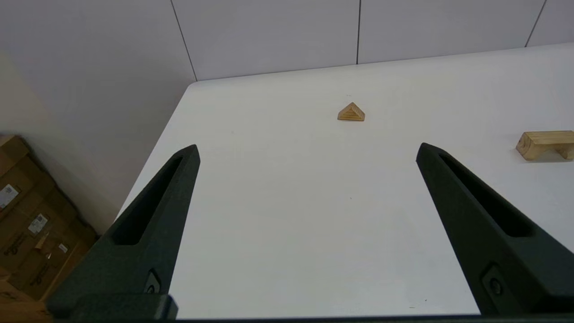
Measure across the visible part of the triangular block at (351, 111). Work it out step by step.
Actual size ≈ 3.9 cm
Opposite edges: (340, 110), (362, 112)
Size in the image = sqrt((362 - 340)^2 + (112 - 110)^2) = 22 px
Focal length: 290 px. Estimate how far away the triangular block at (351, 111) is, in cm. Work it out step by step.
Distance from the camera = focal length * actual size / size in the image = 290 * 3.9 / 22 = 51.4 cm
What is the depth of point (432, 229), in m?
0.33
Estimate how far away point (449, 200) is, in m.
0.10
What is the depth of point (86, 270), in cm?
6.7
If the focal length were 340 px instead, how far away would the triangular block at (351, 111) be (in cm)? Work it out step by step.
Distance from the camera = focal length * actual size / size in the image = 340 * 3.9 / 22 = 60.3 cm
